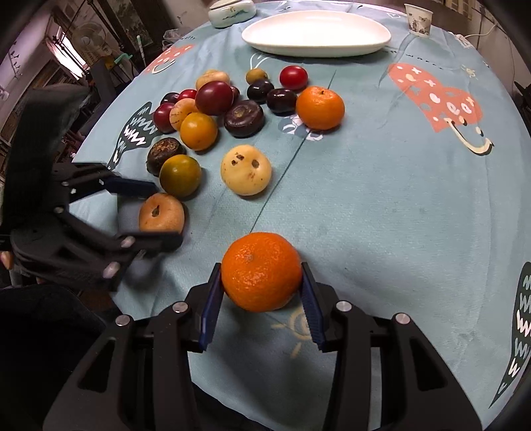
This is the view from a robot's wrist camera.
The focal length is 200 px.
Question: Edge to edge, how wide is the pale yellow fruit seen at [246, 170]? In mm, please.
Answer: 38 mm

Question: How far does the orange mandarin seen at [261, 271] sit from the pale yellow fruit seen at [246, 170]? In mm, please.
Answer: 73 mm

